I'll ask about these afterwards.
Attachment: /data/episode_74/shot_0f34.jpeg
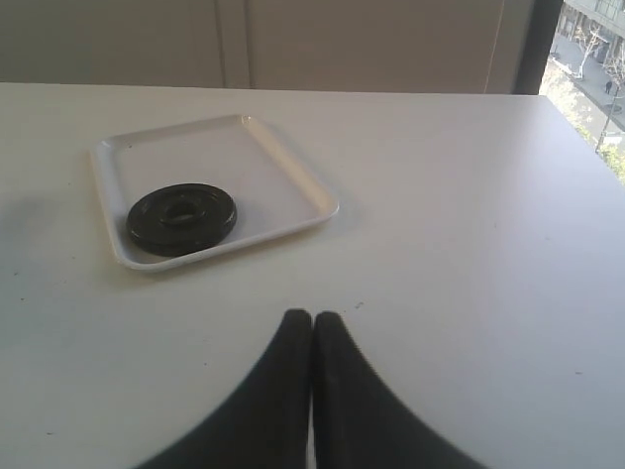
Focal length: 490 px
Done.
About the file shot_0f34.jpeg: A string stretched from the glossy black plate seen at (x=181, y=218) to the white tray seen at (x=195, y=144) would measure 169mm.
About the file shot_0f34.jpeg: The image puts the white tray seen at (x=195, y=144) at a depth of 569mm.
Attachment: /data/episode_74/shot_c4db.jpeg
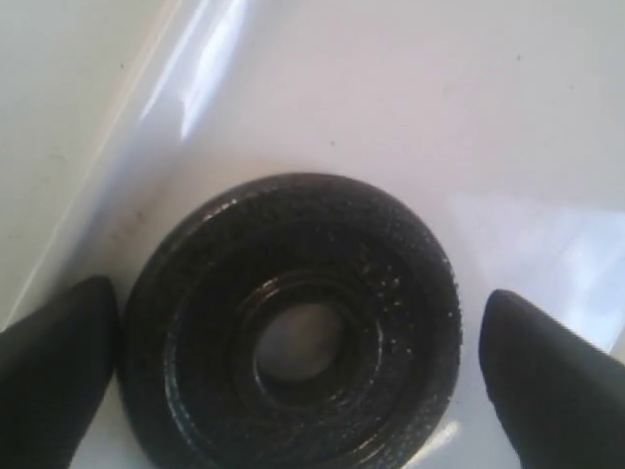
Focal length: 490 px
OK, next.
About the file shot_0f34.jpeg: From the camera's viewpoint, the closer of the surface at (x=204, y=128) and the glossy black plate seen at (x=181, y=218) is the glossy black plate seen at (x=181, y=218).
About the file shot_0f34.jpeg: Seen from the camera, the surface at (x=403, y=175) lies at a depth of 505mm.
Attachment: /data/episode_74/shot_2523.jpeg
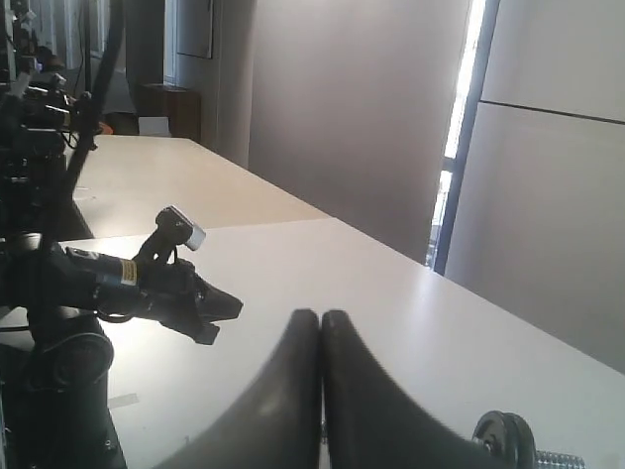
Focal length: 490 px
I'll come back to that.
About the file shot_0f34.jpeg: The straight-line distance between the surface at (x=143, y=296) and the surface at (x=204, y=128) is 283mm.
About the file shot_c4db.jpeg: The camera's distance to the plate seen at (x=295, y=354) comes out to 124mm.
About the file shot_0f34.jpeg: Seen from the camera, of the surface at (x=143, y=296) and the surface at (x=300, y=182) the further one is the surface at (x=300, y=182).
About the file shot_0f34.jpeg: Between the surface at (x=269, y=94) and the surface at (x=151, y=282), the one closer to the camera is the surface at (x=151, y=282).
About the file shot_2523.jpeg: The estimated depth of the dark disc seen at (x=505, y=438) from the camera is 536mm.
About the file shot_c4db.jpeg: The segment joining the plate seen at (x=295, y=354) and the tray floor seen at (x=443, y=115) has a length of 75mm.
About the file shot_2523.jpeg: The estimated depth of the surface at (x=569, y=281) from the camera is 1287mm.
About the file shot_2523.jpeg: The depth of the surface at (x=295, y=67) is 2301mm.
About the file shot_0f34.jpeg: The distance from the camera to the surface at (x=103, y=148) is 544mm.
